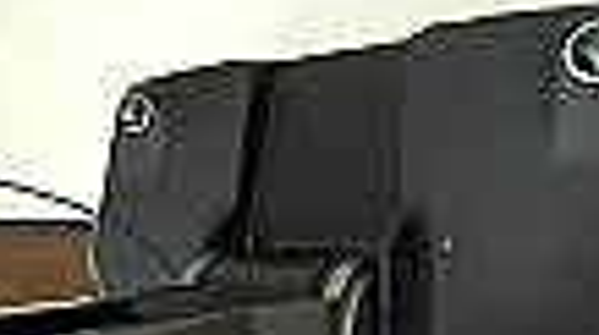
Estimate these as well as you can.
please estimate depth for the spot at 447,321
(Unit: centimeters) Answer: The estimated depth of the spot at 447,321 from the camera is 41 cm.
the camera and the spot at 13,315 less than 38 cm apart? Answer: yes
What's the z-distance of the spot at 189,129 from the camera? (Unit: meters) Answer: The range from the camera to the spot at 189,129 is 0.63 m.
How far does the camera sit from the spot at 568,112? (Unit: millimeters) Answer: The estimated depth of the spot at 568,112 from the camera is 405 mm.
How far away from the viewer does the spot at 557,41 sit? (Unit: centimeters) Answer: The range from the camera to the spot at 557,41 is 42 cm.
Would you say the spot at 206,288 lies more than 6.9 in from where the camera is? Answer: yes
